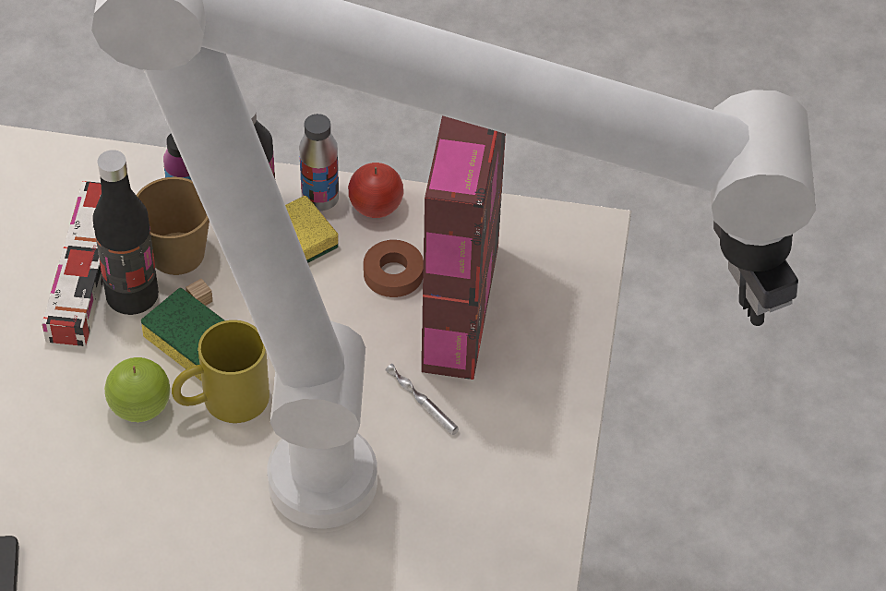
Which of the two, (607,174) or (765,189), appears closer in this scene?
(765,189)

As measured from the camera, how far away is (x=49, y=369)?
7.913 ft

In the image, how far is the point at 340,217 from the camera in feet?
8.375

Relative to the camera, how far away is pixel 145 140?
3585 mm

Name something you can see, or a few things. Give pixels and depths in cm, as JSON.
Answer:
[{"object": "box", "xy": [76, 276], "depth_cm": 244.6}, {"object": "mug", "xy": [229, 373], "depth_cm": 230.1}]

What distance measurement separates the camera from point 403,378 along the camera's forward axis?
94.68 inches

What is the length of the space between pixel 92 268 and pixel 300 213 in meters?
0.248

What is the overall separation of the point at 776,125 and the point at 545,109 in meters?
0.206

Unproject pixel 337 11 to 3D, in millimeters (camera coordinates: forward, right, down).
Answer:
(1760, -86, -230)

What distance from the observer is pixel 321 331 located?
2.085m

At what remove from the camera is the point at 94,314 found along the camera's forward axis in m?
2.460

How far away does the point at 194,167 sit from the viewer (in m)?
1.880

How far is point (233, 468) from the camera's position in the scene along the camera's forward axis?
7.670ft

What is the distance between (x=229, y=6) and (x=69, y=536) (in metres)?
0.766

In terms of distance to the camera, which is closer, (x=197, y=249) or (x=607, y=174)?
(x=197, y=249)

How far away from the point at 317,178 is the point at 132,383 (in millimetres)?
349

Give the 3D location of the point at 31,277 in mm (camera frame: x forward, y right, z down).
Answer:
(2490, -471, -21)

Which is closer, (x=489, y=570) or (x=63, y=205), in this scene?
(x=489, y=570)
